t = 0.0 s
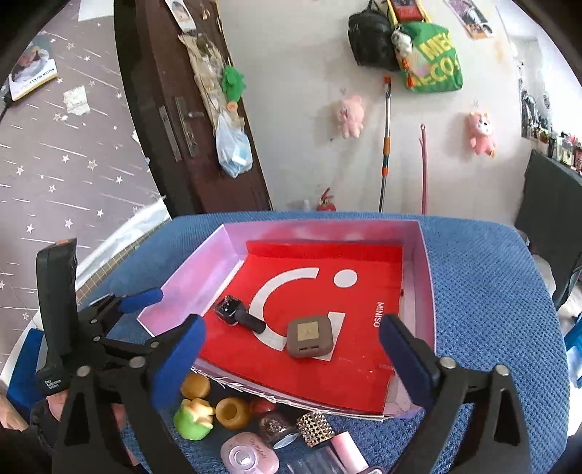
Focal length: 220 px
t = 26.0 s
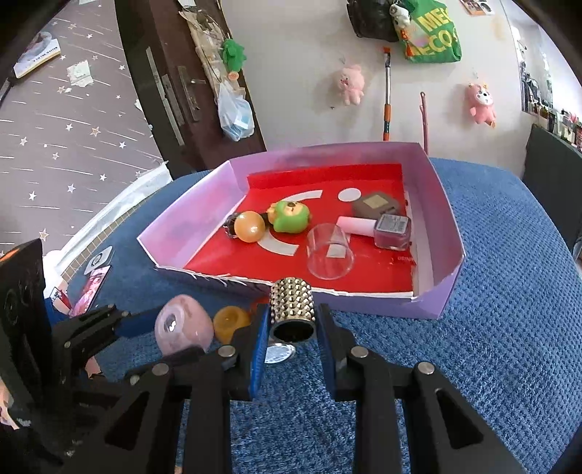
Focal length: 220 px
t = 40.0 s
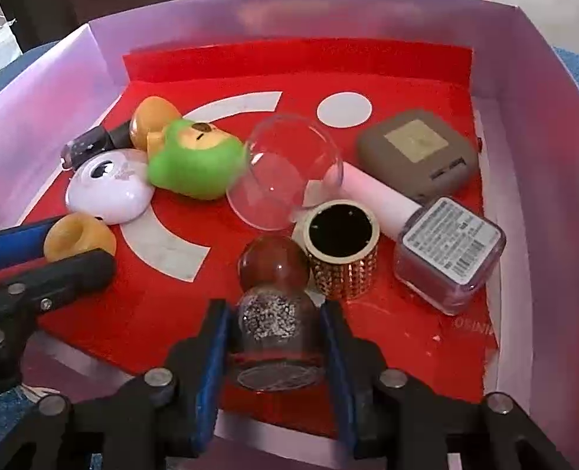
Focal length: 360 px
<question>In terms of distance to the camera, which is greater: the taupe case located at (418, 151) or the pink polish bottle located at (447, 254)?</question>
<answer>the taupe case</answer>
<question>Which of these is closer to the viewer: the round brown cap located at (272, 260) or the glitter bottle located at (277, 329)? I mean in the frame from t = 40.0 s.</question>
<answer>the glitter bottle</answer>
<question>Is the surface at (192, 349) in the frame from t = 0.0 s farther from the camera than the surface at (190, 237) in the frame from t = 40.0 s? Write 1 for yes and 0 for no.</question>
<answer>0</answer>
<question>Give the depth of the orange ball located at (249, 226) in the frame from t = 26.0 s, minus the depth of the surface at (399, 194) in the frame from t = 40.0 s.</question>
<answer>0.122 m</answer>
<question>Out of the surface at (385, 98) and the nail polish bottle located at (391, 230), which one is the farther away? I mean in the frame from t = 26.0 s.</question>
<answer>the surface at (385, 98)</answer>
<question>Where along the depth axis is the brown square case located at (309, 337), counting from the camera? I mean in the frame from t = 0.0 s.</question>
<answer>0.221 m</answer>
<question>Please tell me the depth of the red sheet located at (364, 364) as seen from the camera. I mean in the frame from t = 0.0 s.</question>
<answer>0.196 m</answer>
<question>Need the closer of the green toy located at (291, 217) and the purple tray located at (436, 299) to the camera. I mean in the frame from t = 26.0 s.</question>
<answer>the purple tray</answer>
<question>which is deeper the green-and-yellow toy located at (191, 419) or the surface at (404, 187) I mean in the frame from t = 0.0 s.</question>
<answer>the surface at (404, 187)</answer>
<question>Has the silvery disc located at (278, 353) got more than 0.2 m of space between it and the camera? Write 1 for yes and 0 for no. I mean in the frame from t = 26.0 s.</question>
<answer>0</answer>
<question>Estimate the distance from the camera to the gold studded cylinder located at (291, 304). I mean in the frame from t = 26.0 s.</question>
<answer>0.114 m</answer>
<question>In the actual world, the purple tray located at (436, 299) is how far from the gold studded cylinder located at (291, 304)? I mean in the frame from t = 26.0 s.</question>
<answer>0.097 m</answer>
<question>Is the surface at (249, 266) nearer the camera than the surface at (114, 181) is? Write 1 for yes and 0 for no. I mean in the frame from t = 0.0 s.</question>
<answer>1</answer>
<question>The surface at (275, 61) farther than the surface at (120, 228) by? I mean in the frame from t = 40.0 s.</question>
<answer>0.048 m</answer>
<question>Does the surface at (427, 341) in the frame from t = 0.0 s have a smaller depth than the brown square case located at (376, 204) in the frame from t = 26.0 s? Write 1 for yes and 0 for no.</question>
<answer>1</answer>
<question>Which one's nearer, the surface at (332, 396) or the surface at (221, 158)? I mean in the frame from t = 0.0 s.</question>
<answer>the surface at (332, 396)</answer>
